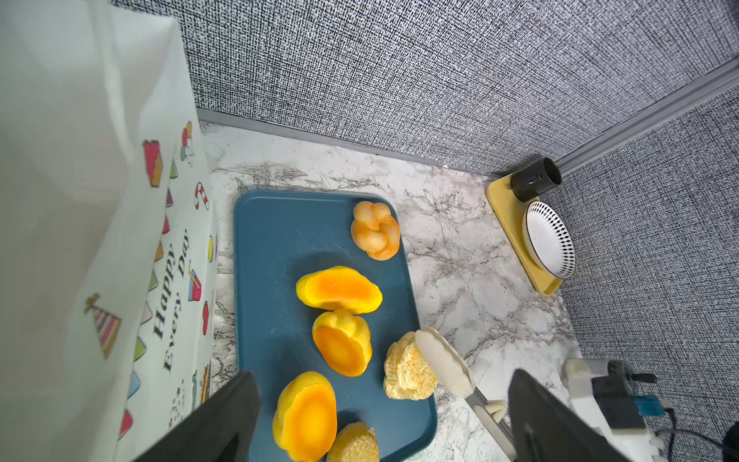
the white paper bag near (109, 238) camera range:
9.2 cm.
the white paper bag lateral position vs fingertips:
9.5 cm to the left.
required vertical end effector shift to the white paper bag, wrist frame:
4.6 cm up.
